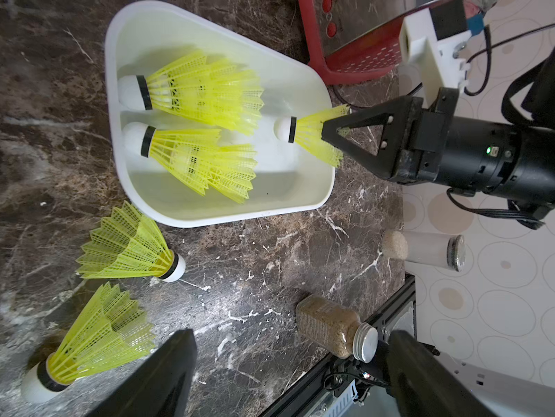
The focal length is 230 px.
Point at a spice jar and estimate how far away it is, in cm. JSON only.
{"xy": [329, 323], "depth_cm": 31.9}
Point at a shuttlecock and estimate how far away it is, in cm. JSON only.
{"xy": [110, 336], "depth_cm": 16.7}
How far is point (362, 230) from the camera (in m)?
0.502
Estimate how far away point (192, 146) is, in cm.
21.4
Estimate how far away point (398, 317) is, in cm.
62.3
